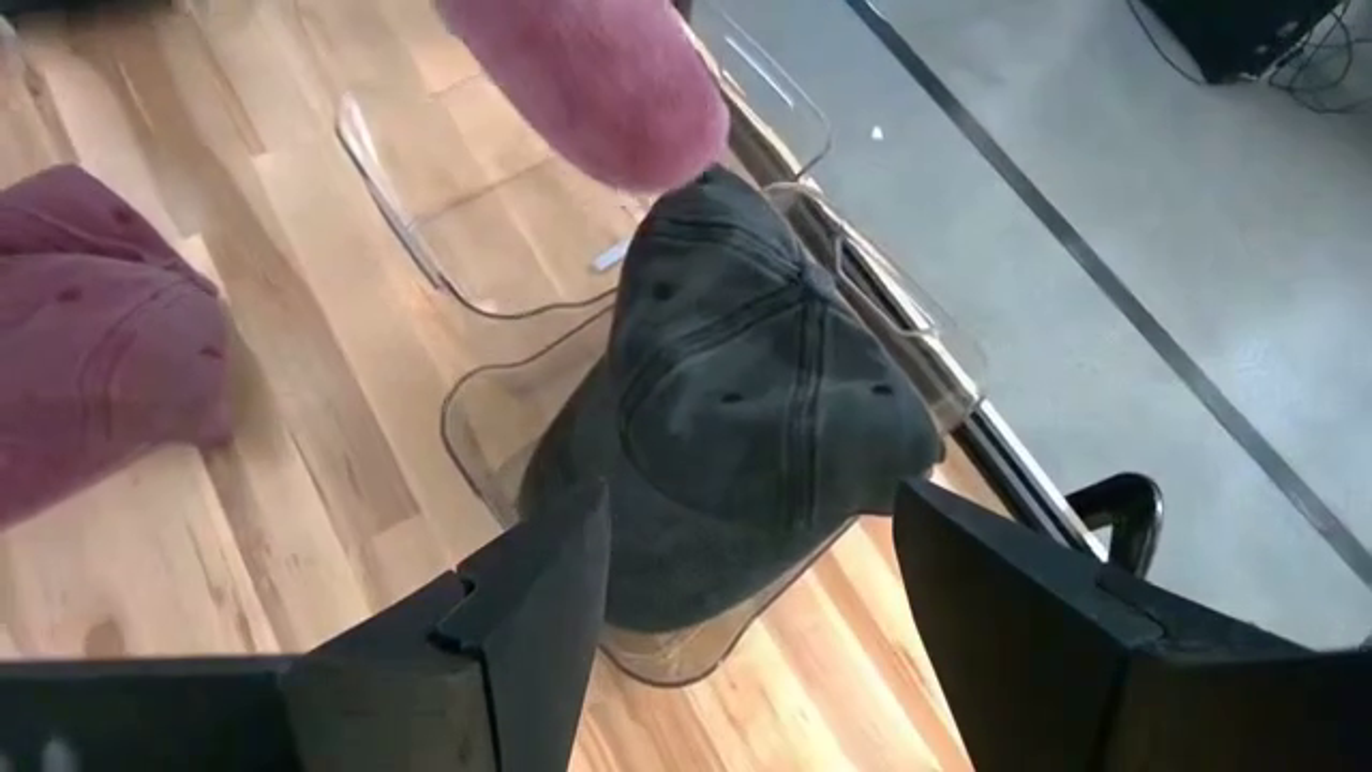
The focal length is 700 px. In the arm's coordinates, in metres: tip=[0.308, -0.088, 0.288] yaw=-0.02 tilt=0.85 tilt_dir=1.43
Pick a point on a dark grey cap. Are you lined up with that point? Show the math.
Dark grey cap: at (755, 419)
Where the gripper would land if it went straight down: (642, 675)
Gap right in the picture ≈ 0.035 m
Gap up in the picture ≈ 0.089 m
Picture right, in the arm's axes = (cos(yaw), sin(yaw)) = (cos(-0.02), sin(-0.02)) = (1.000, -0.020)
Picture up, in the arm's axes = (-sin(yaw), cos(yaw)) = (0.020, 1.000)
Move = gap right · picture right + gap up · picture up = 0.035 · (1.000, -0.020) + 0.089 · (0.020, 1.000) = (0.037, 0.088) m
Goal = tip + move = (0.308, -0.088) + (0.037, 0.088) = (0.345, 0.000) m
Length of the move = √(0.037² + 0.088²) = 0.095 m
Lined up (within 0.02 m)? 0.095 ≥ 0.02, so no
